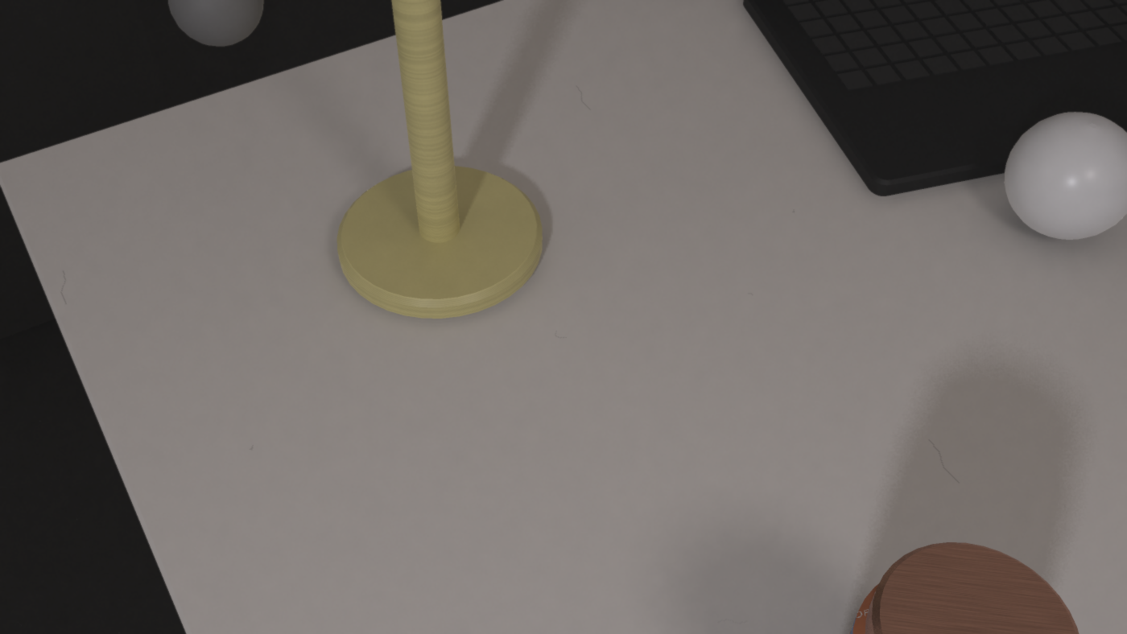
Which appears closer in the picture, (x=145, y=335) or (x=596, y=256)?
(x=145, y=335)

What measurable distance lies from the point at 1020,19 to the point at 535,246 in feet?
1.220

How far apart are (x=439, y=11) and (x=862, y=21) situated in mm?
344

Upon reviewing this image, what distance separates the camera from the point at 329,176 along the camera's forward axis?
670 millimetres

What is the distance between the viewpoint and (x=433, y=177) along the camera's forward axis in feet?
1.904

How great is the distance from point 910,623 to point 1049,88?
17.94 inches

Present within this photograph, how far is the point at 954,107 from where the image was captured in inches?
27.35

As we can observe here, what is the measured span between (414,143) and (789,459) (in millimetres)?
232

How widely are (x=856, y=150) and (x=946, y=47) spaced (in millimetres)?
123

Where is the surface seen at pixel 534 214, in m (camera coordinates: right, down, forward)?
(-0.016, -0.055, 0.628)

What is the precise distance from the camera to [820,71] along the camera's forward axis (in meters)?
0.719

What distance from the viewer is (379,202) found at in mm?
634

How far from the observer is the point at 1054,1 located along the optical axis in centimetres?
76.9

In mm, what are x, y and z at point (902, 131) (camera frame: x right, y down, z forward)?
(195, -107, 679)

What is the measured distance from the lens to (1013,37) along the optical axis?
0.742 metres

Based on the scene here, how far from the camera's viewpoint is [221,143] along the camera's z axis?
0.689 m

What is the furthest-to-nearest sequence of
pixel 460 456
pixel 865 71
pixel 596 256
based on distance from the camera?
pixel 865 71
pixel 596 256
pixel 460 456

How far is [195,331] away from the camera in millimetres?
590

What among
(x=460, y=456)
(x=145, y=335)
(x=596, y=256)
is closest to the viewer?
(x=460, y=456)

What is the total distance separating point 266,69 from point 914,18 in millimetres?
1387

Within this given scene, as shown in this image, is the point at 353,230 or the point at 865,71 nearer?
the point at 353,230

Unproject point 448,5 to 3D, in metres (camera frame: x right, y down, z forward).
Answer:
(-0.200, -0.545, 2.056)

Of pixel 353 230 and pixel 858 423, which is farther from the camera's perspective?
pixel 353 230
